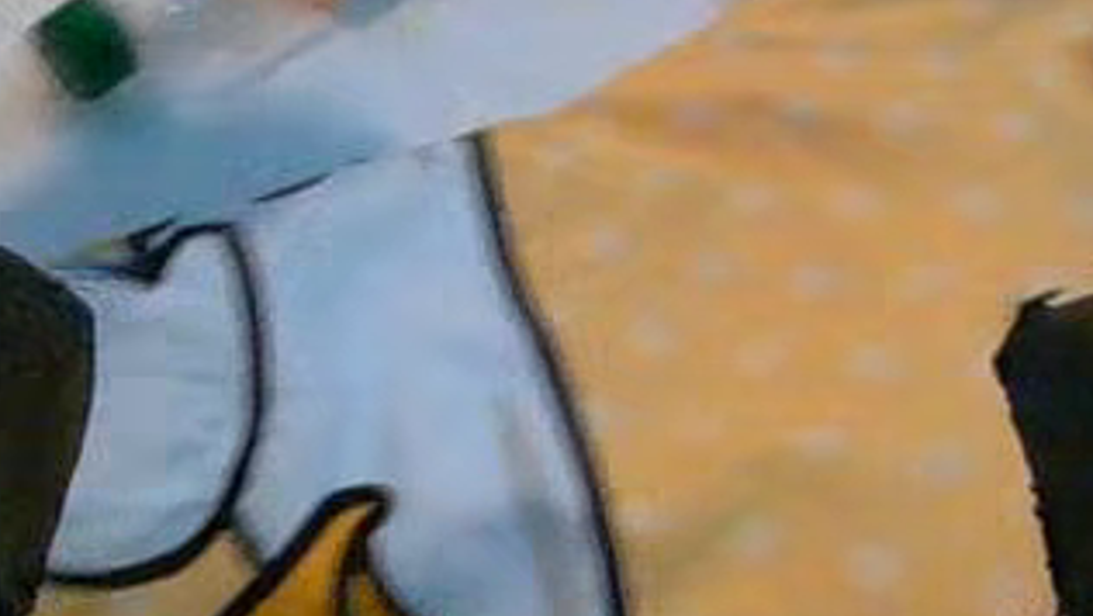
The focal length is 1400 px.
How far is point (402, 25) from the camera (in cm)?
45.0
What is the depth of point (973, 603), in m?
0.296
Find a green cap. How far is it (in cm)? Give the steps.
Pixel: (84, 46)
Edge pixels: (62, 9), (113, 87)
Size in the image = sqrt((113 - 62)^2 + (87 - 9)^2) = 93 px
Real size ≈ 2.7 cm
Distance from the camera = focal length * real size / size in the image = 1400 * 2.7 / 93 = 40.6 cm
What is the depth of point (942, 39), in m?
0.377
